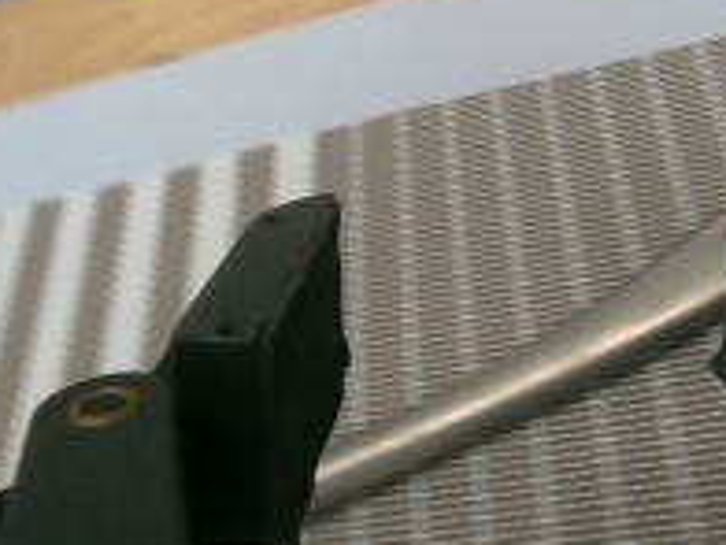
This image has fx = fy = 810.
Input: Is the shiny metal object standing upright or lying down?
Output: It is lying down.
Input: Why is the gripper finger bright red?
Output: The gripper finger isn't red; it is black or very dark.
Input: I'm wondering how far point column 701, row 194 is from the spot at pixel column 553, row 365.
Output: Approx. 5.0 cm
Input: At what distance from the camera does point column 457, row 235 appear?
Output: Approx. 18.7 cm
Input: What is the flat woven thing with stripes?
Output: It looks like a woven placemat.
